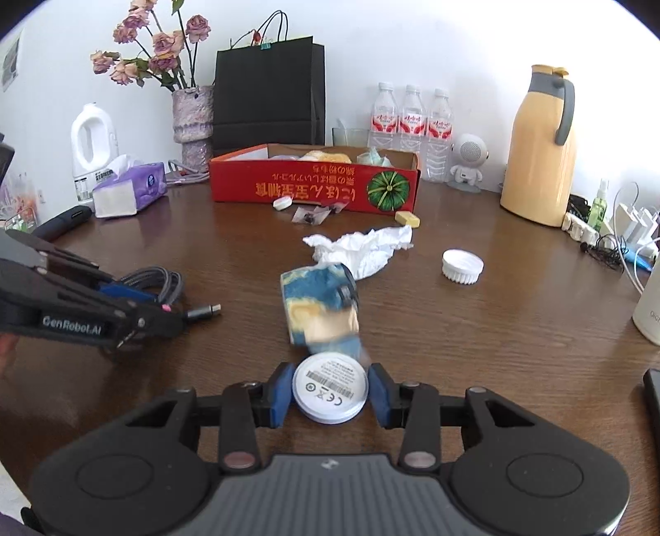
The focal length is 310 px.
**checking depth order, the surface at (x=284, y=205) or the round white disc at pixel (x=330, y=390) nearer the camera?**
the round white disc at pixel (x=330, y=390)

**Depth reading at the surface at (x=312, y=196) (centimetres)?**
42.8 centimeters

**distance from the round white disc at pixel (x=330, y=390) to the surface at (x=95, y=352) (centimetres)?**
18.5 centimeters

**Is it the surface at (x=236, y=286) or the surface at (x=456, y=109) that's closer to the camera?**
the surface at (x=236, y=286)

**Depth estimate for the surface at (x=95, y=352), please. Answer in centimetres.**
17.9 centimeters

